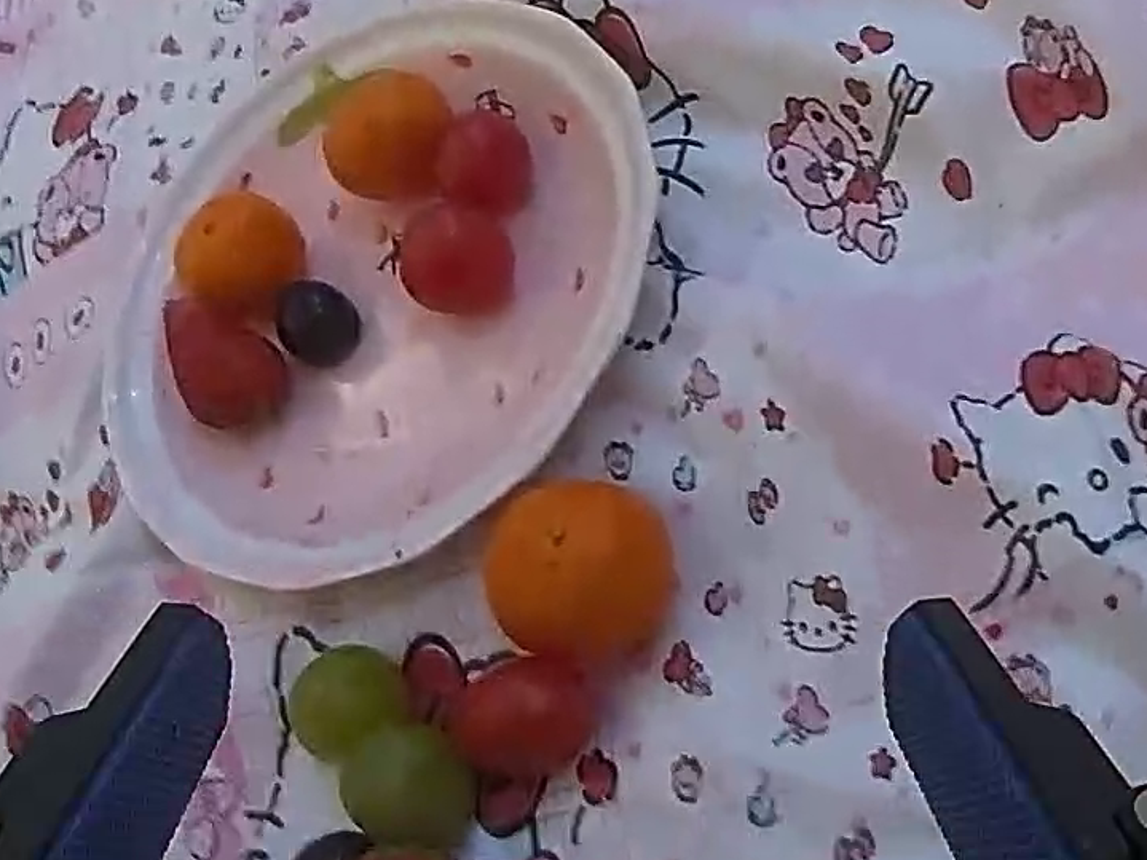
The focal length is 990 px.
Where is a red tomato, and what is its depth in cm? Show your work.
Location: (457, 260)
Edge pixels: (399, 258), (512, 258)
Size in pixels = 512 − 399 = 113 px
Real size ≈ 3.2 cm
Depth = focal length × real size / size in pixels = 990 × 3.2 / 113 = 28.0 cm
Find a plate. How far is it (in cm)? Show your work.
Location: (396, 447)
Edge pixels: (177, 556), (578, 30)
Size in pixels = √((578 − 177)² + (556 − 30)²) = 661 px
Real size ≈ 19.8 cm
Depth = focal length × real size / size in pixels = 990 × 19.8 / 661 = 29.7 cm
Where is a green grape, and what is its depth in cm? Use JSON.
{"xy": [351, 691], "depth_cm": 23.1}
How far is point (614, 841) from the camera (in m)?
0.198
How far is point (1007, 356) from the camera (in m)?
0.200
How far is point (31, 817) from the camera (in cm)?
7.1
